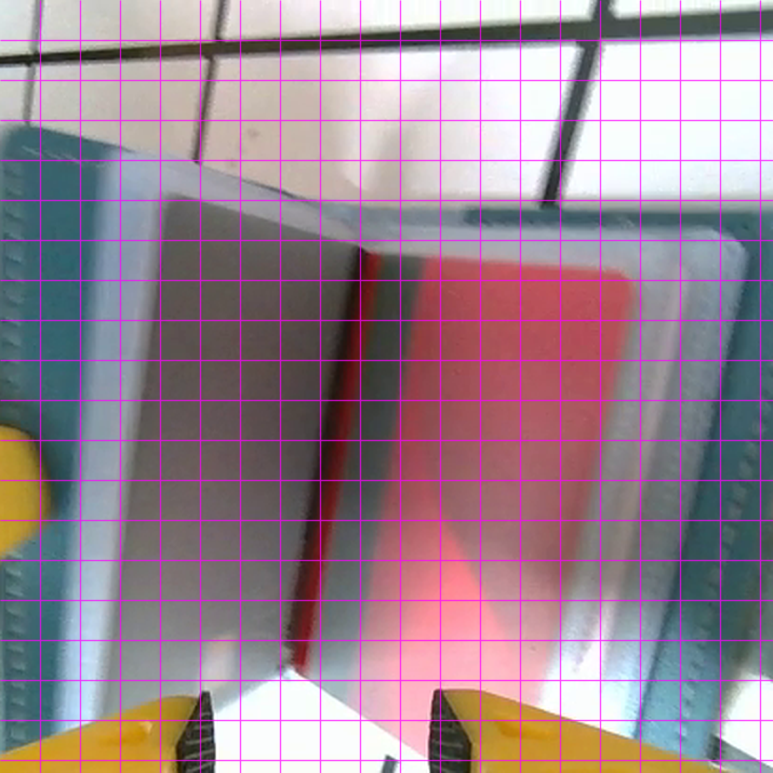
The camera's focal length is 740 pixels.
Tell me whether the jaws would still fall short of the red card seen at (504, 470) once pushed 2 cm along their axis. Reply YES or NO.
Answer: YES
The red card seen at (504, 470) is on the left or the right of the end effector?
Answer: right
